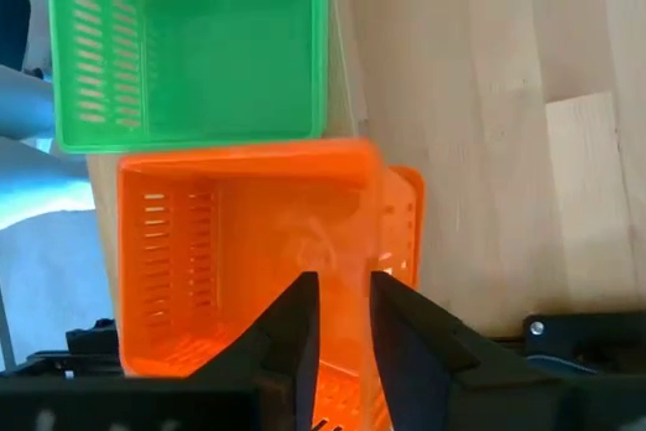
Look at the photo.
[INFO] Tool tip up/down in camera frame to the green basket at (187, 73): Up
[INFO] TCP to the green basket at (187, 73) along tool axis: 7.4 inches
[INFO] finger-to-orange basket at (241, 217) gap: 5.8 inches
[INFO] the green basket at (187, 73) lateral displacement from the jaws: Left 3.6 inches
